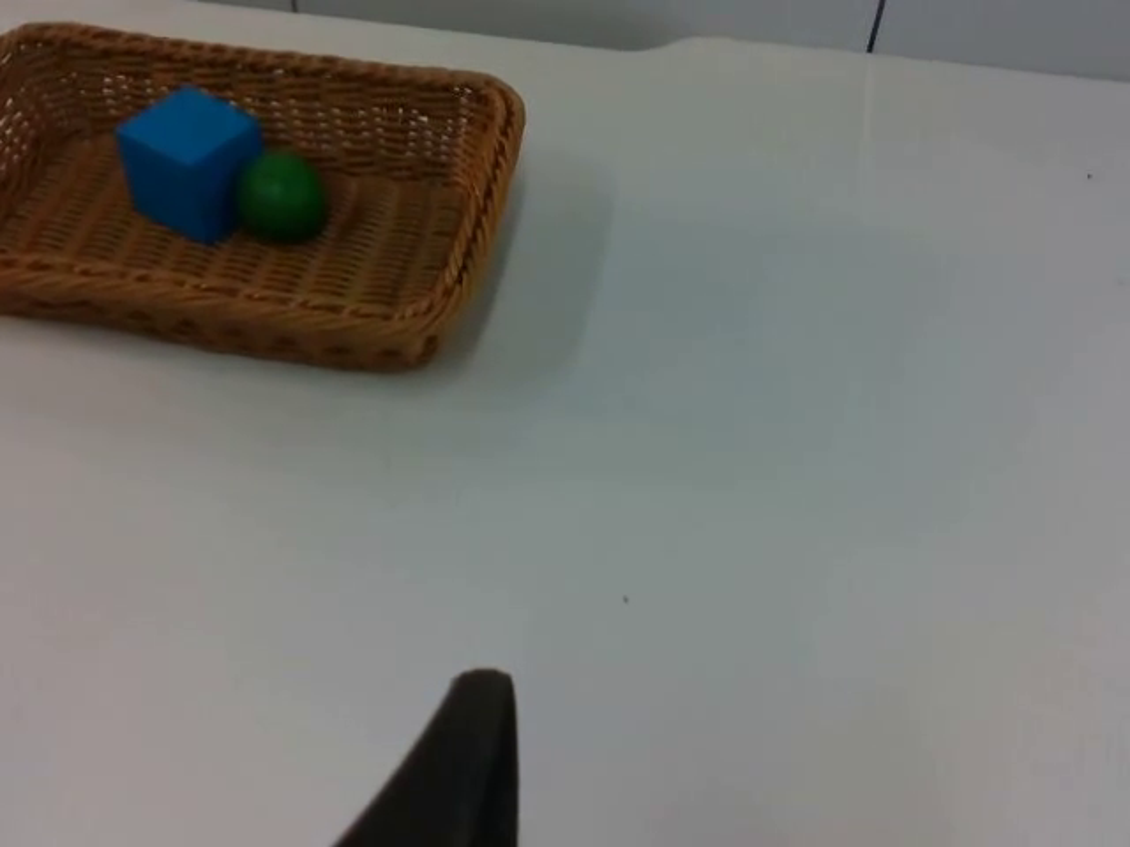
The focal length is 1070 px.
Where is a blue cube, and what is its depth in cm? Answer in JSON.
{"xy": [186, 149], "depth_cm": 53.2}
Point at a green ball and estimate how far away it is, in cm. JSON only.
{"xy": [279, 193], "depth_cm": 54.5}
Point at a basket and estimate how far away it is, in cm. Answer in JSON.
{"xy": [414, 145], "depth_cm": 59.7}
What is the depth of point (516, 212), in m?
0.614
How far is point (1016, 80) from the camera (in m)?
0.718
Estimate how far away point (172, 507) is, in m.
0.473
